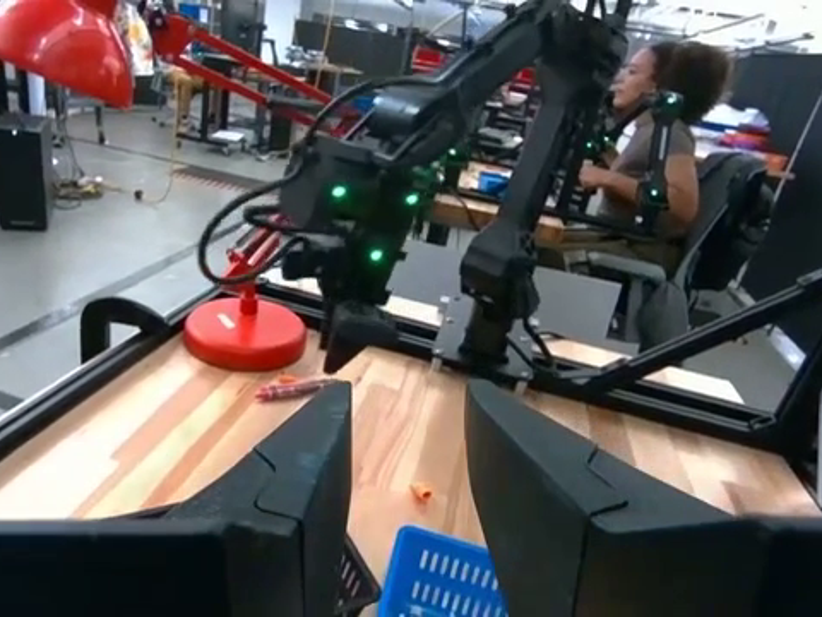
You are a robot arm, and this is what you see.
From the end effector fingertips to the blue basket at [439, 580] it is 0.317 m.
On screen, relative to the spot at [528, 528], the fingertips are higher.
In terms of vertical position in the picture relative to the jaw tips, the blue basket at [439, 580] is further down.
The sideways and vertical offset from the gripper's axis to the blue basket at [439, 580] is 0.042 m to the right and 0.245 m down.
